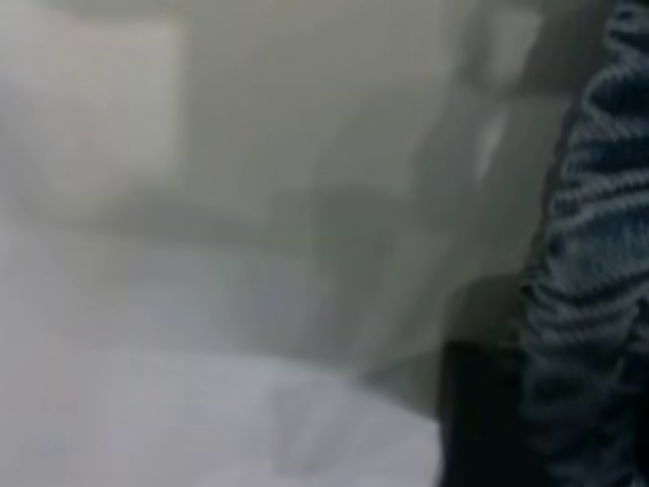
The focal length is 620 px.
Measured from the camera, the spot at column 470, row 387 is 10.5 centimetres away.
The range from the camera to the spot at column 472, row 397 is 10.2 centimetres.
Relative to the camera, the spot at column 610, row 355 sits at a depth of 11.5 centimetres.
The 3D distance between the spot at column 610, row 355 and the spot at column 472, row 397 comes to 3.1 centimetres.
